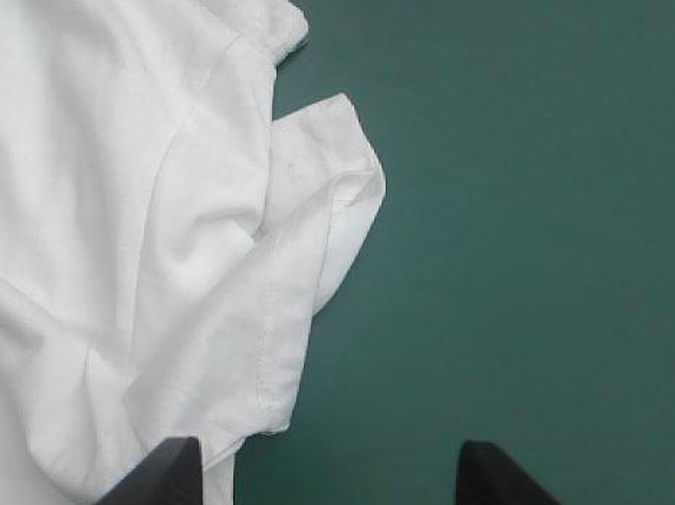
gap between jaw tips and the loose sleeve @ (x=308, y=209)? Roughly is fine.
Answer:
Around 0.19 metres
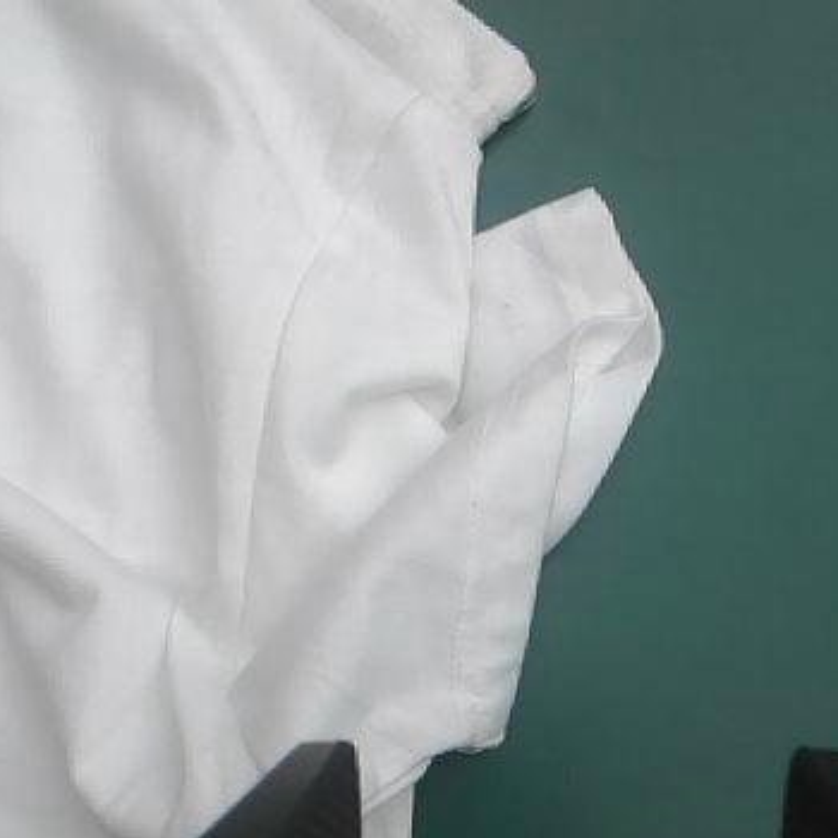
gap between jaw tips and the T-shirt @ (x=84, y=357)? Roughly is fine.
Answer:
Around 0.22 metres
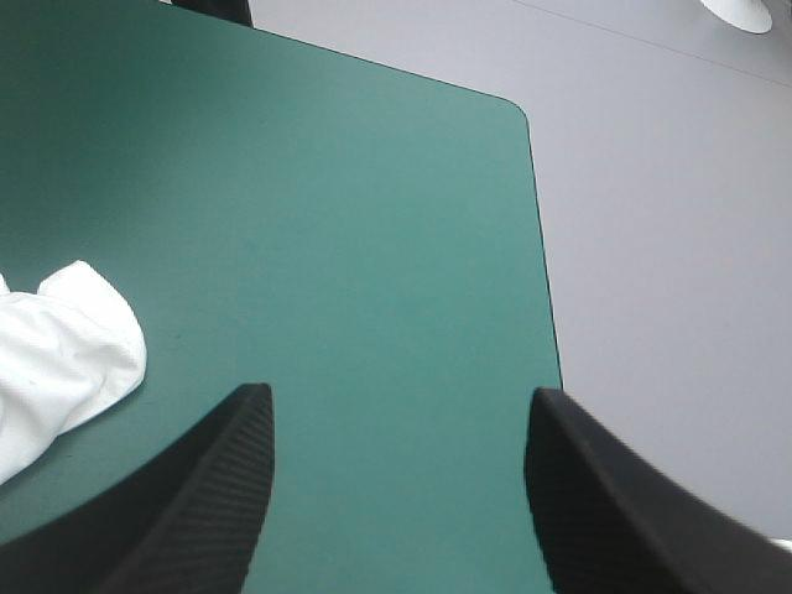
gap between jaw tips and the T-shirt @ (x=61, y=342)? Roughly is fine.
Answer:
Around 0.38 metres
